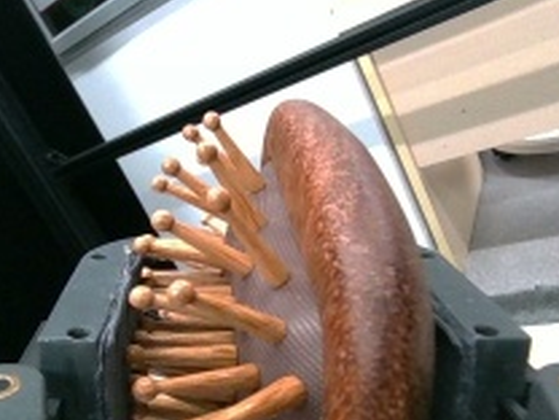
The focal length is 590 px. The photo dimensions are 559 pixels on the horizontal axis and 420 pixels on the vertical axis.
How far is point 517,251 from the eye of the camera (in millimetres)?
1505

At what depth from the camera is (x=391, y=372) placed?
0.069 meters

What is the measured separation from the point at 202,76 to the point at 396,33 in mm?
596

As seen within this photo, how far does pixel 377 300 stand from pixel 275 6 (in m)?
1.269

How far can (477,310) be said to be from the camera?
0.088m

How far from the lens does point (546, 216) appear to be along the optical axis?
5.181 ft

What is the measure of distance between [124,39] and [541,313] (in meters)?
1.125

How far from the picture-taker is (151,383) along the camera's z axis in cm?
8.6

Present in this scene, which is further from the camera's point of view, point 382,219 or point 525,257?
point 525,257

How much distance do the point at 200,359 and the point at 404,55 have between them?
1245 millimetres

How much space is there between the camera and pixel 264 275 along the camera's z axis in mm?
94

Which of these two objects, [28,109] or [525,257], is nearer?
[28,109]

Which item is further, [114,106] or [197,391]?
[114,106]

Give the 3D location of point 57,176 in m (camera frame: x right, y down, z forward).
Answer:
(-0.539, -0.082, 1.372)

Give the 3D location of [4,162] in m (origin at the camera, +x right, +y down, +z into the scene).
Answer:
(-0.675, -0.117, 1.370)

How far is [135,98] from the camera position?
1.489 m

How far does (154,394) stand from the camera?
0.085 metres

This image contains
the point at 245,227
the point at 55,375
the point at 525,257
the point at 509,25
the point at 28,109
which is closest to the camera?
the point at 55,375

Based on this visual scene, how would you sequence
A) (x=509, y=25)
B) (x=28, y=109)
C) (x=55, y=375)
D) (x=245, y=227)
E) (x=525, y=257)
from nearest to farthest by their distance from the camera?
(x=55, y=375), (x=245, y=227), (x=509, y=25), (x=28, y=109), (x=525, y=257)

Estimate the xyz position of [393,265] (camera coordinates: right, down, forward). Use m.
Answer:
(0.014, 0.007, 0.076)

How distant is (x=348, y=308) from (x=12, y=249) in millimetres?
1467

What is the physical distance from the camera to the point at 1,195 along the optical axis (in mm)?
1369
